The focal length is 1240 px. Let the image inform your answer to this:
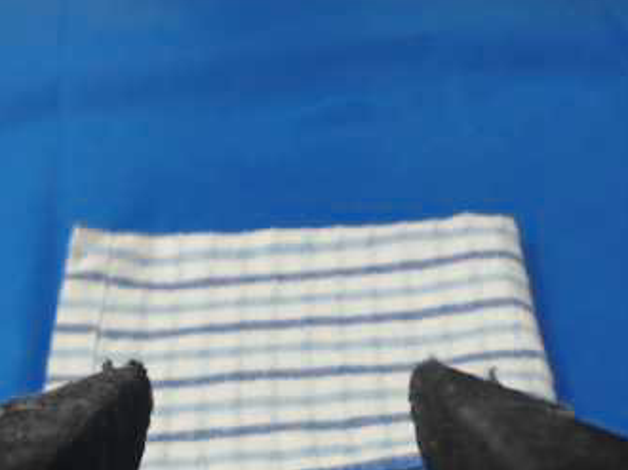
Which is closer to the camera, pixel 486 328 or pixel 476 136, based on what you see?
pixel 486 328

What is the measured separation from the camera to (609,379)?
1.537 ft

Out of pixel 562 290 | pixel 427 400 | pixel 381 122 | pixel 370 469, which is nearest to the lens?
pixel 427 400

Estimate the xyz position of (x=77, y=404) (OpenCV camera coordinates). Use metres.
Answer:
(-0.025, 0.018, 0.130)

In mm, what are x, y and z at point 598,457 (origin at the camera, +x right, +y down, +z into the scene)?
(25, 20, 108)

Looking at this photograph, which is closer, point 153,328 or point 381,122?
point 153,328

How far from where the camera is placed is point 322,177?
0.578 m

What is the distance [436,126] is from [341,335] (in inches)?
6.28

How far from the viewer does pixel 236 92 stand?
63.9 centimetres

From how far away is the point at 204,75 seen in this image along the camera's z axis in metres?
0.654

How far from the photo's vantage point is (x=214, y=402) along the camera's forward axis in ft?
1.497

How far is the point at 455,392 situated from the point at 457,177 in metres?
0.441

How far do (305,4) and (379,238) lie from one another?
0.722ft

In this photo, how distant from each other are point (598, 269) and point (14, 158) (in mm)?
284

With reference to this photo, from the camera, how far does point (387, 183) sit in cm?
57.1

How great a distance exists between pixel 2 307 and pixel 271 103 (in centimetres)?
18.2

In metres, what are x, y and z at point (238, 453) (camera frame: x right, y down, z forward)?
(-0.027, 0.078, 0.435)

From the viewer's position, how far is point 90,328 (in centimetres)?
49.1

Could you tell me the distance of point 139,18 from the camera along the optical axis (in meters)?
0.704

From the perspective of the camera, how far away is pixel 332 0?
704mm

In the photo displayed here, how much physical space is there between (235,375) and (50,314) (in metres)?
0.096

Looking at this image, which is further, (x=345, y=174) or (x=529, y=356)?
(x=345, y=174)

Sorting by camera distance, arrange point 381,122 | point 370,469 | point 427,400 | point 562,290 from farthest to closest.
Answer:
point 381,122 > point 562,290 > point 370,469 > point 427,400
